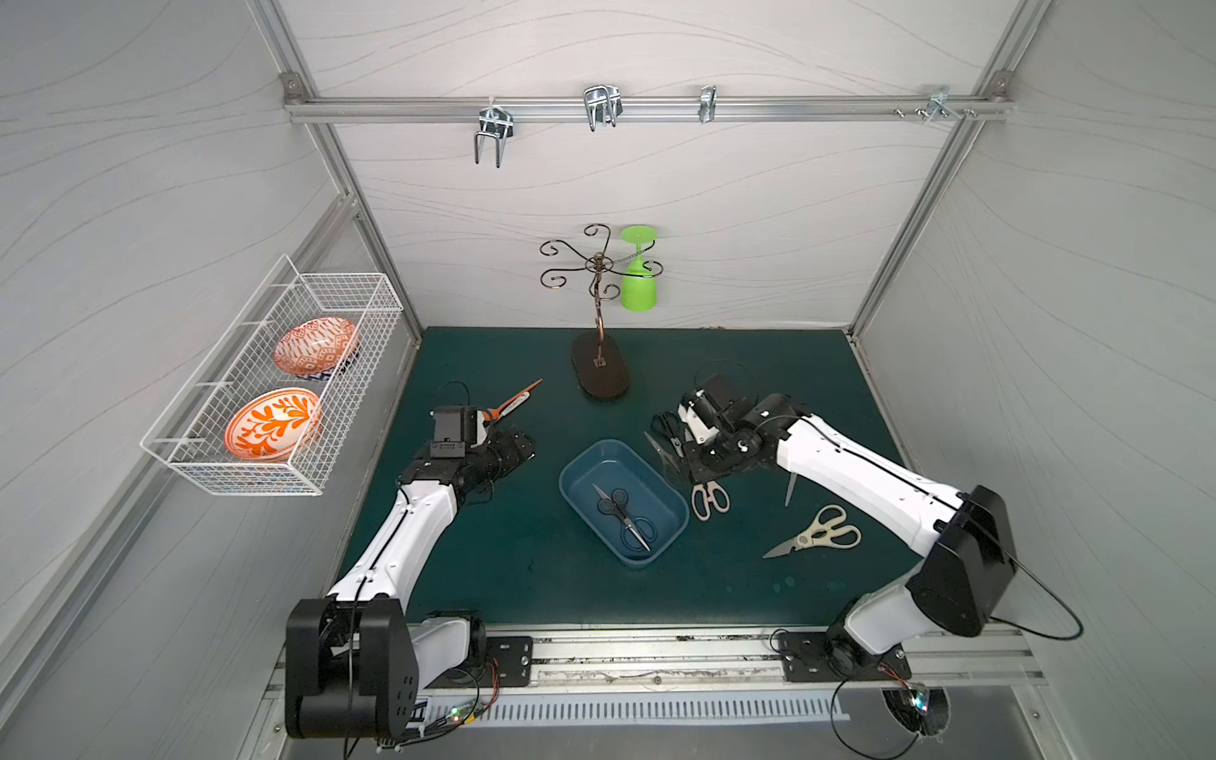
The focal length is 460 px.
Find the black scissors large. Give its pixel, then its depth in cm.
(629, 525), 88.3 cm
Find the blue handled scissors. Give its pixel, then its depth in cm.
(638, 534), 87.1 cm
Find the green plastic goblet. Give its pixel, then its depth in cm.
(638, 284), 100.7 cm
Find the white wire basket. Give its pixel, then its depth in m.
(276, 408), 0.648 m
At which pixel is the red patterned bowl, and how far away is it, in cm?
(313, 349), 73.9 cm
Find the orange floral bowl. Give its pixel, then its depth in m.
(271, 424), 0.644 m
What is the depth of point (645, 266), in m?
0.885
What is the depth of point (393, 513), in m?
0.531
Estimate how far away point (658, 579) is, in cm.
84.9
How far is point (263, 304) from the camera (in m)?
0.720
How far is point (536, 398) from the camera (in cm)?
111.5
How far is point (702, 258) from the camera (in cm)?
110.9
